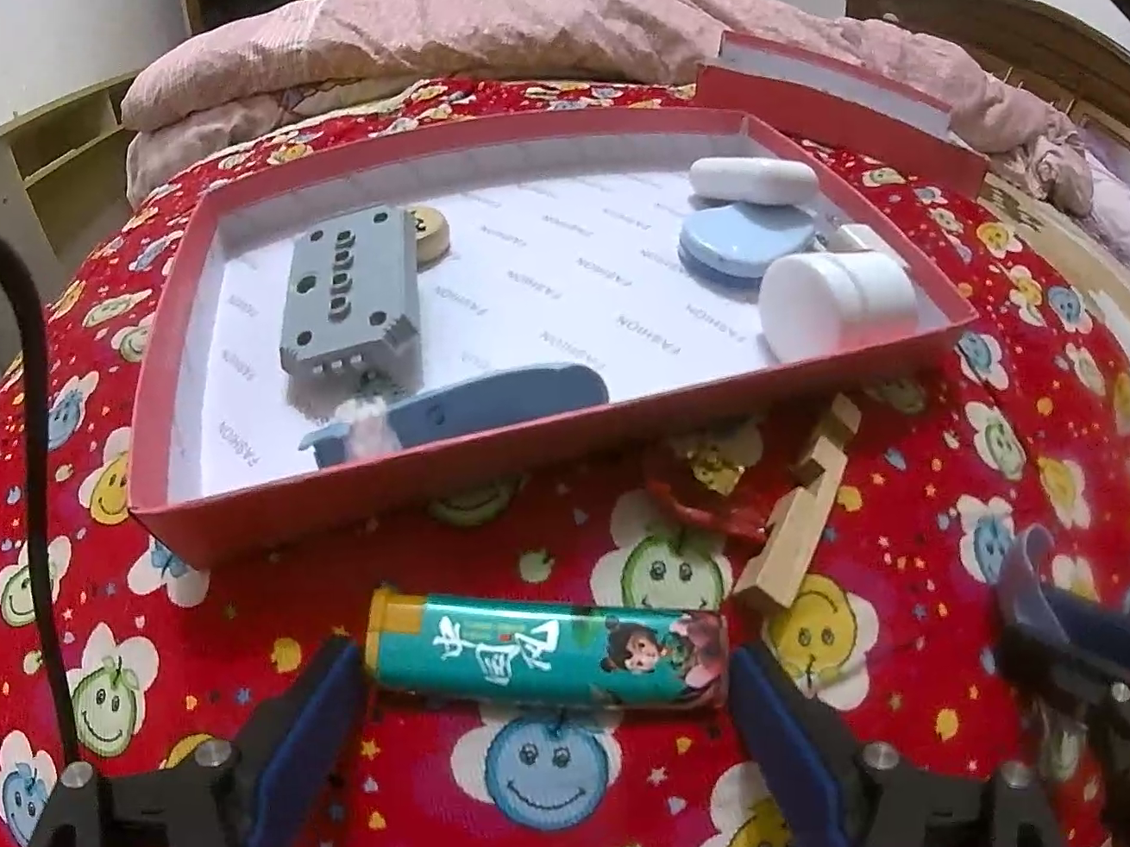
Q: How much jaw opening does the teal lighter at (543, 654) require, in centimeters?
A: 2.2 cm.
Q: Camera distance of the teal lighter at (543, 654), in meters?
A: 0.107 m.
